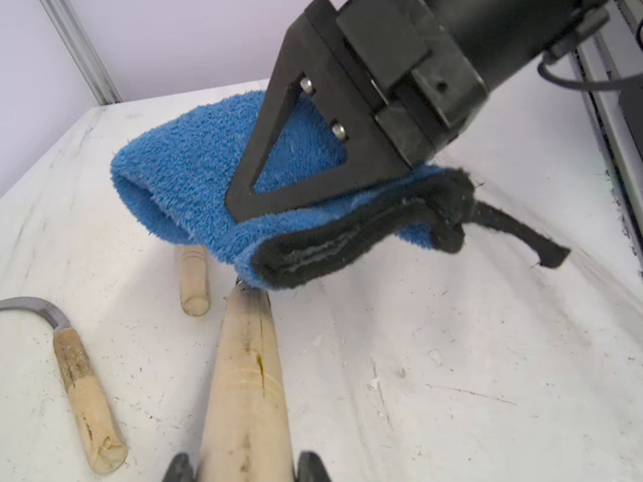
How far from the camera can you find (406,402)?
0.787 ft

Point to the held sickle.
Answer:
(245, 387)

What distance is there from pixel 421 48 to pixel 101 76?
2.536 feet

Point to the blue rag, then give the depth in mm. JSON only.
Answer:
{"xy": [183, 179], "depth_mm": 183}

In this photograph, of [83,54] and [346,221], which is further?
[83,54]

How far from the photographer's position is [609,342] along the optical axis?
24.8 centimetres

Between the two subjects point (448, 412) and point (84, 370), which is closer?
point (448, 412)

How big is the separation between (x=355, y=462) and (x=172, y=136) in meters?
0.189

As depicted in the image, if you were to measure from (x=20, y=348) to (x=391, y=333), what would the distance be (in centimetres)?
32.0

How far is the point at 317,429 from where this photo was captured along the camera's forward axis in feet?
0.772

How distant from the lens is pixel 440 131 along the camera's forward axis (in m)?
0.133

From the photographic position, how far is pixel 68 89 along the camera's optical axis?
0.656m

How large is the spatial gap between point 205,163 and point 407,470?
17.9cm

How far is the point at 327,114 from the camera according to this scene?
0.152 metres

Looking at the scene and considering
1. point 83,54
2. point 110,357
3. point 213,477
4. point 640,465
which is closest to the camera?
point 213,477

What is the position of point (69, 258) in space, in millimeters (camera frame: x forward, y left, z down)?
(390, 273, 18)

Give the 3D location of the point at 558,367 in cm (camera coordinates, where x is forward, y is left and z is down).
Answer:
(24.2, -12.5, 6.5)

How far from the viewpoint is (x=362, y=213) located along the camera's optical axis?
0.497ft

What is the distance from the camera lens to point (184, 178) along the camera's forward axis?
0.599 feet
